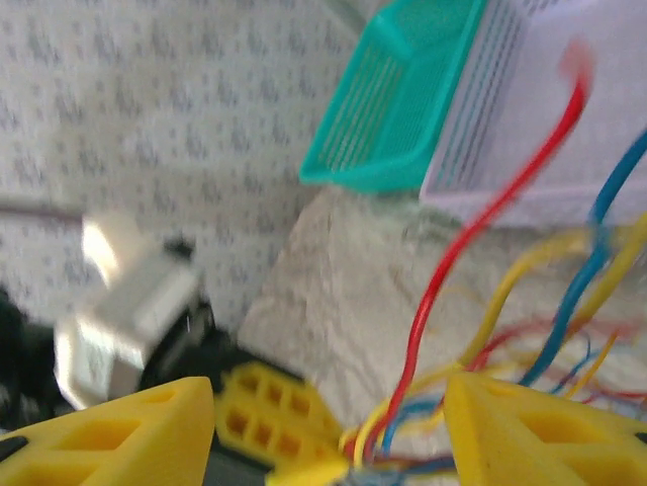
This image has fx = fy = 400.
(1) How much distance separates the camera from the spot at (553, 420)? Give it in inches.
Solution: 2.8 in
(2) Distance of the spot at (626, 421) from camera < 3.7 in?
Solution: yes
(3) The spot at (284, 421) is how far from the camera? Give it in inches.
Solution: 6.8 in
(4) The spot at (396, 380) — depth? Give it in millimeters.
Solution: 439 mm
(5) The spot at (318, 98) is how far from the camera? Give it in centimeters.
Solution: 83.9 cm
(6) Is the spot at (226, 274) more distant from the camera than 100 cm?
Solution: no
